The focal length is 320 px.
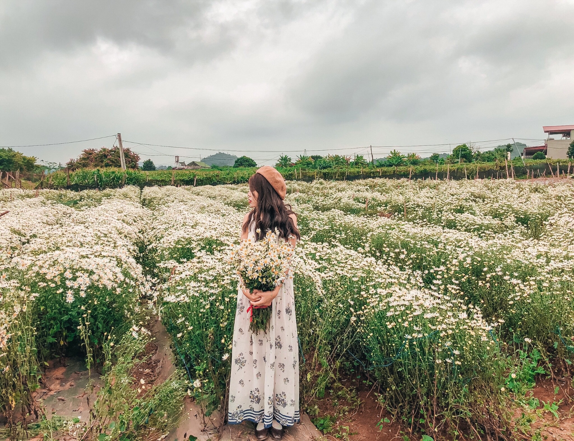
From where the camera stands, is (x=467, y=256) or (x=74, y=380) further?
(x=467, y=256)

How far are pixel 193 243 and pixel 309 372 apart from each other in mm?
3202

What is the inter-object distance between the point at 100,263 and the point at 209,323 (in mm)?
1417

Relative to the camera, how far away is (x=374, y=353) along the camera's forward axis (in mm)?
3273

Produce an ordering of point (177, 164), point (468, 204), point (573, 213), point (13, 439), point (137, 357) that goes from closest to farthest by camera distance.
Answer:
point (13, 439) < point (137, 357) < point (573, 213) < point (468, 204) < point (177, 164)

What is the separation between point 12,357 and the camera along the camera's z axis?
2.39 metres

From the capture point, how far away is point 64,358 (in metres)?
3.34

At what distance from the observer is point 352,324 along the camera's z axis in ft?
12.6

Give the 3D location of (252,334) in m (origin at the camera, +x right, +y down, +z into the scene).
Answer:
(-0.29, 0.95, 2.67)

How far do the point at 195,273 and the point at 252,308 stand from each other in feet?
5.03

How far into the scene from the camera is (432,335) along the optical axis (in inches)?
116

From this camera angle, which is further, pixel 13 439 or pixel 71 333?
pixel 71 333

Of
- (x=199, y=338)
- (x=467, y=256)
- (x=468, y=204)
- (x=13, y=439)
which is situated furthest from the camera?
(x=468, y=204)

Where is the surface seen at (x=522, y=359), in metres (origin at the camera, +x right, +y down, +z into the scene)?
(2.54, 1.50, 3.45)

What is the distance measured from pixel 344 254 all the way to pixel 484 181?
19407mm

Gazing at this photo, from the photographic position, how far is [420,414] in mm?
2951

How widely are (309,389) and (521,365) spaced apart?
244 cm

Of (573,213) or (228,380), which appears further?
(573,213)

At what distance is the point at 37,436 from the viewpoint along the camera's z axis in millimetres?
2357

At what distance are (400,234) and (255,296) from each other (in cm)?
502

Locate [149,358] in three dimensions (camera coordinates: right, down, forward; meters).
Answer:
(-1.66, 1.67, 3.87)

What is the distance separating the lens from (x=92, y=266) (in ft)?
11.0

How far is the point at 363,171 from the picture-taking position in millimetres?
37812
